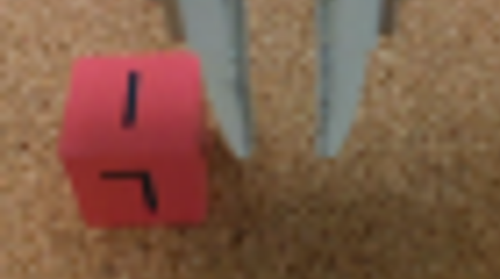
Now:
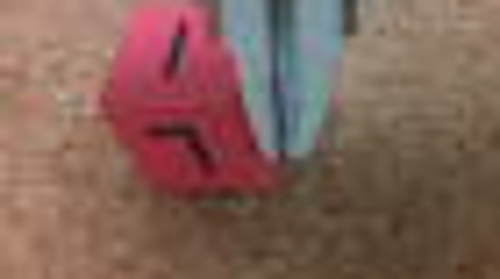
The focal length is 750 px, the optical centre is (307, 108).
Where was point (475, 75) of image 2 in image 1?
[311, 98]
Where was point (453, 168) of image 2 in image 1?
[289, 182]
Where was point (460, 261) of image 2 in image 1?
[293, 265]
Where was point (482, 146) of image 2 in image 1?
[315, 162]
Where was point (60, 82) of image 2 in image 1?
out of view
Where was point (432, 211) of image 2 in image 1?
[269, 222]
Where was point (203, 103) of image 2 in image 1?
moved
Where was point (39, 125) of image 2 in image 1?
out of view
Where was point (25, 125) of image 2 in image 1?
out of view
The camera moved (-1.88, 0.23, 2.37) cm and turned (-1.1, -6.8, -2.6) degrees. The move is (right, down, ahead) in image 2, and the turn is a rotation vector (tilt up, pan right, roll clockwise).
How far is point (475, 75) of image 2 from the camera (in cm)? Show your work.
In image 1: (311, 98)
Lens distortion: small
With the camera's turn undone = (311, 98) rotated by (1.1, 6.8, 2.6) degrees = (401, 86)
Parallax in x = 401 - 475 = -74 px
Pixels from centre = 401 - 307 = 94 px
Depth = (focal length * move right - pixels from centre * move ahead) / parallax = (750 * (-1.88) - 94 * 2.37) / (-74) = (-1410 - 222.78) / (-74) = -1632.78 / (-74) = 22.1 cm
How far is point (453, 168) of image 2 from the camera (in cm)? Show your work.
In image 1: (289, 182)
Lens distortion: small
With the camera's turn undone = (289, 182) rotated by (1.1, 6.8, 2.6) degrees = (375, 169)
Parallax in x = 375 - 453 = -78 px
Pixels from centre = 375 - 307 = 68 px
Depth = (focal length * move right - pixels from centre * move ahead) / parallax = (750 * (-1.88) - 68 * 2.37) / (-78) = (-1410 - 161.16) / (-78) = -1571.16 / (-78) = 20.1 cm
